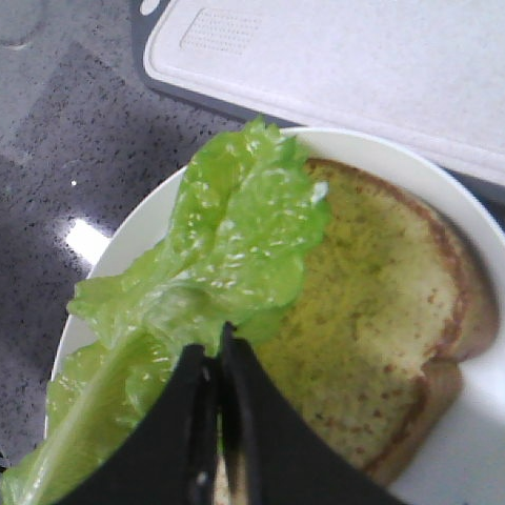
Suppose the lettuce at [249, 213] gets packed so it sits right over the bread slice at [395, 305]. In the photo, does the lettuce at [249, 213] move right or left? Right.
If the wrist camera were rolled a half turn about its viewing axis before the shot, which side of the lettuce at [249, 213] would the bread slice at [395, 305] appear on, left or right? Left.
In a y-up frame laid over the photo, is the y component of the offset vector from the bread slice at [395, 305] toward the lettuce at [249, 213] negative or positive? Positive.
